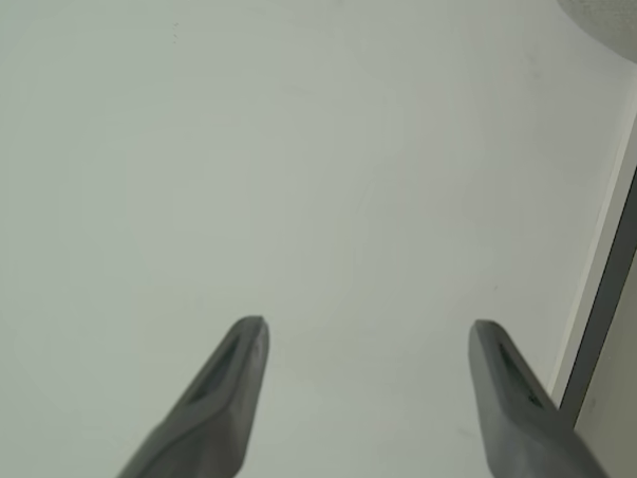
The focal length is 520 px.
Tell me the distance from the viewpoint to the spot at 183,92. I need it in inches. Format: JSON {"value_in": 23.8}
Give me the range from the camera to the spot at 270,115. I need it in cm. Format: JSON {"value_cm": 61.6}
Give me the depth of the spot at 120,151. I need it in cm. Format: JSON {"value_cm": 62.7}
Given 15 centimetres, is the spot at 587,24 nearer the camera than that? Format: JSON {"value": false}
